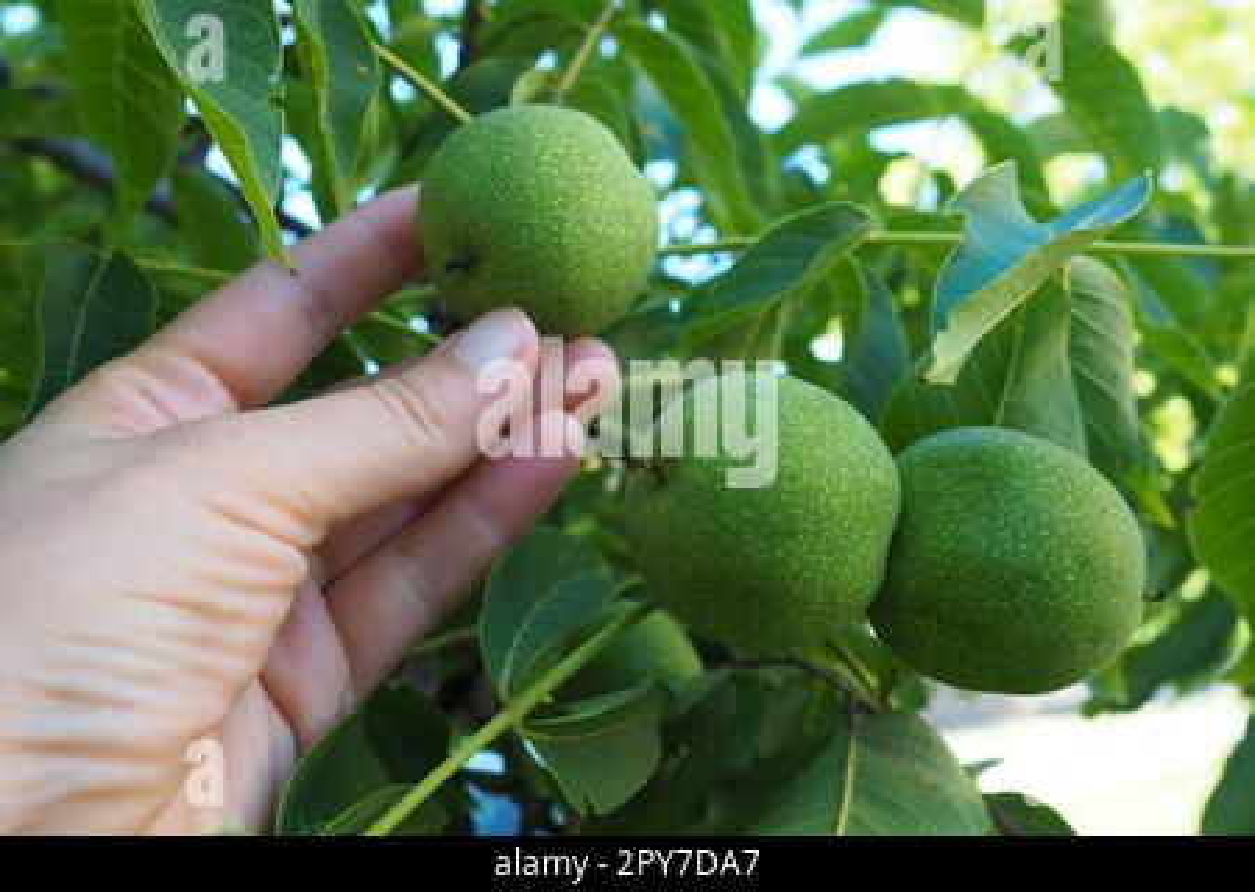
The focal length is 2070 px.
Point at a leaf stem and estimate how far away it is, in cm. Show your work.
Pixel: (506, 720)
Opposite edges: (366, 834), (651, 603)
Apparent span = sqrt((651 - 366)^2 + (834 - 603)^2) = 367 px
Real span: about 6.1 cm
Depth = focal length * real span / apparent span = 2070 * 6.1 / 367 = 34.4 cm
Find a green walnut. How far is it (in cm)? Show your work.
Pixel: (1008, 564)
Opposite edges: (910, 447), (1097, 670)
Apparent span = sqrt((1097 - 910)^2 + (670 - 447)^2) = 291 px
Real span: about 4.9 cm
Depth = focal length * real span / apparent span = 2070 * 4.9 / 291 = 34.9 cm
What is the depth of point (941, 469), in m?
0.35
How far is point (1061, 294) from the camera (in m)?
0.38
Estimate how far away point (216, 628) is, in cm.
33.1
